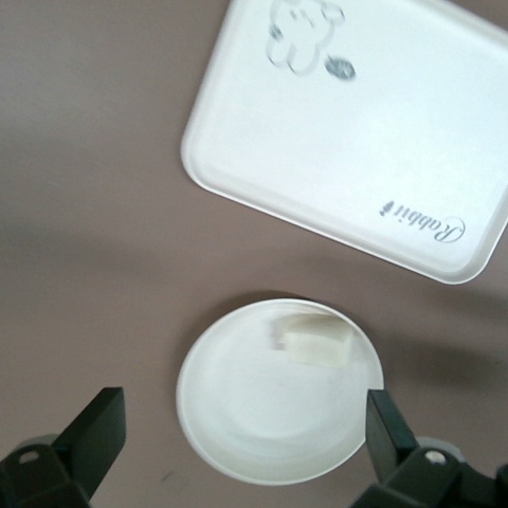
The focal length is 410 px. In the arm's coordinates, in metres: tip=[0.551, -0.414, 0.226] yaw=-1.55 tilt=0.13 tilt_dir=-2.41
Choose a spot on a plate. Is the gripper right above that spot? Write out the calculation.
Plate: at (273, 420)
Where the gripper would land: (239, 281)
Error right in the picture ≈ 0.029 m
Error up in the picture ≈ -0.150 m
Picture right, in the arm's axes = (cos(yaw), sin(yaw)) = (cos(-1.55), sin(-1.55)) = (0.021, -1.000)
Picture up, in the arm's axes = (-sin(yaw), cos(yaw)) = (1.000, 0.021)
Move = error right * picture right + error up * picture up = 0.029 * (0.021, -1.000) + (-0.150) * (1.000, 0.021) = (-0.149, -0.032) m
New position = tip + move = (0.551, -0.414) + (-0.149, -0.032) = (0.402, -0.446) m
Distance to move = sqrt((-0.149)^2 + (-0.032)^2) = 0.152 m
Lined up (within 0.02 m)? 0.152 >= 0.02, so no
